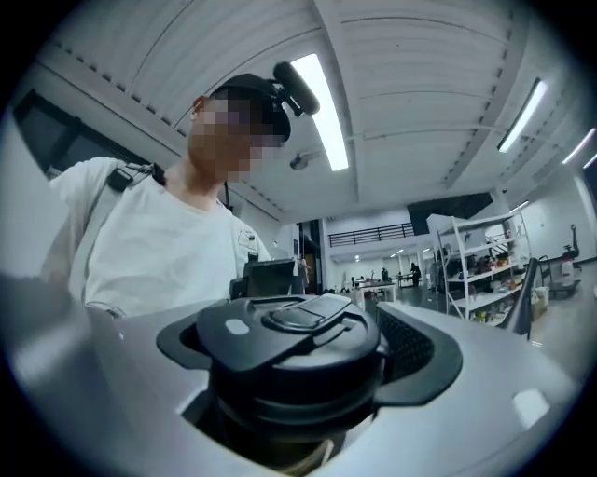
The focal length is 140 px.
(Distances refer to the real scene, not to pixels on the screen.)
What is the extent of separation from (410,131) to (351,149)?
0.784 m

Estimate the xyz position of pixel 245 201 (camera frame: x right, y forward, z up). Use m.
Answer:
(-1.109, 2.637, 0.681)

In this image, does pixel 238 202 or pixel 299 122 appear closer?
pixel 299 122

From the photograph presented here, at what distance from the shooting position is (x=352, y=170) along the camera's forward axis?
1975 mm

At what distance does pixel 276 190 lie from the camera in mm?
2577

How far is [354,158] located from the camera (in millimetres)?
1696

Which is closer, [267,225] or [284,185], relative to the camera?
[284,185]

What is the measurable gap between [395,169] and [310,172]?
1.367 m

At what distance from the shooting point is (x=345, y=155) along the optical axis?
1277 millimetres

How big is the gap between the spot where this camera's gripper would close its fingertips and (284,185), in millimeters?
2518

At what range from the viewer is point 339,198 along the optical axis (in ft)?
9.106

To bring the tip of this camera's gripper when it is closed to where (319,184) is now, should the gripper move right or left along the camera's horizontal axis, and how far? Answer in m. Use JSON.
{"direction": "right", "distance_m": 0.314}

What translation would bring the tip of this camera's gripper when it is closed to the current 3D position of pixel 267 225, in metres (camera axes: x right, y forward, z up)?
(-0.787, 3.066, 0.286)

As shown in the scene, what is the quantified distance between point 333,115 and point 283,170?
130.0cm

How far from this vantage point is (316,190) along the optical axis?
8.269ft

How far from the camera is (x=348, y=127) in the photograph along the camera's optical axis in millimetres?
1200

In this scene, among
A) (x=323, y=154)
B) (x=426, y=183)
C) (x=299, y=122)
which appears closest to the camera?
(x=299, y=122)

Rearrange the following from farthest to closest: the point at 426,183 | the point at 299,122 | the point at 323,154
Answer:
1. the point at 426,183
2. the point at 323,154
3. the point at 299,122

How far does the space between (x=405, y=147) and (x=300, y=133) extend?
1.383 m

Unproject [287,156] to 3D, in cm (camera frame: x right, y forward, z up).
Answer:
(-19.2, 176.1, 109.0)

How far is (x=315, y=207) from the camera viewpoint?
313.8 cm

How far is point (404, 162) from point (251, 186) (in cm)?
259.7

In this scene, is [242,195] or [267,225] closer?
[242,195]

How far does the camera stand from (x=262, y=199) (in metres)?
2.874

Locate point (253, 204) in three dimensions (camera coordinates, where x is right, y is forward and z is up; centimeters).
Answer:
(-99.3, 275.7, 64.7)

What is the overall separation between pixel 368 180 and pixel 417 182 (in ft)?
3.291
